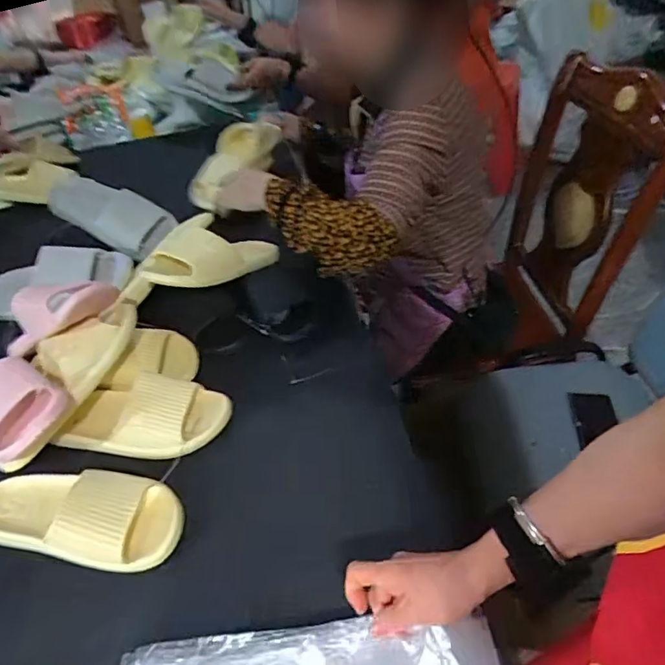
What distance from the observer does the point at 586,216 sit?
116.1 centimetres

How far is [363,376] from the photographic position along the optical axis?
1114mm

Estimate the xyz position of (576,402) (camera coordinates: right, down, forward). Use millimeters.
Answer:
(480, 138, 1014)

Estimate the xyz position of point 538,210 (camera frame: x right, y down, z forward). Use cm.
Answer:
(54.4, -32.2, 136.3)

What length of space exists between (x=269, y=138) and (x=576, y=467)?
1.04 m

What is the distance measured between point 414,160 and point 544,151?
606mm

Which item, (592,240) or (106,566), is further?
(592,240)

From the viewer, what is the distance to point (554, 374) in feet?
3.59

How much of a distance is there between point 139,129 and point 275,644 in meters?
1.65

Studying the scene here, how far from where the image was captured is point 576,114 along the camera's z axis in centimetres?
121.6

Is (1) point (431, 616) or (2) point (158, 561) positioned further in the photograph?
(2) point (158, 561)

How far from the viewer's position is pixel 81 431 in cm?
68.6

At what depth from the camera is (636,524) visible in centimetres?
37.6

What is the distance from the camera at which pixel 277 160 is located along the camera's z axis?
125.0cm

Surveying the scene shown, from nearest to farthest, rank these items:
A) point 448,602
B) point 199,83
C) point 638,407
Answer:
point 448,602, point 638,407, point 199,83

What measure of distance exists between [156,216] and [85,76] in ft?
5.84

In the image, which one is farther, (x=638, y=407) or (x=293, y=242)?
(x=638, y=407)

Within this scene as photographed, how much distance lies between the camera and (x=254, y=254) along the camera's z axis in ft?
2.89

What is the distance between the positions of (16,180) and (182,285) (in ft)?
2.79

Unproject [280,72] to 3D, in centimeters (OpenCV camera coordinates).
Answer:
(-14.5, -72.6, 143.8)

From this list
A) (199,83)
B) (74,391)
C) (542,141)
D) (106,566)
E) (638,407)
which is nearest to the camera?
(106,566)

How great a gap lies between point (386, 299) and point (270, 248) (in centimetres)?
27.2

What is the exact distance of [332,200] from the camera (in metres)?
0.83
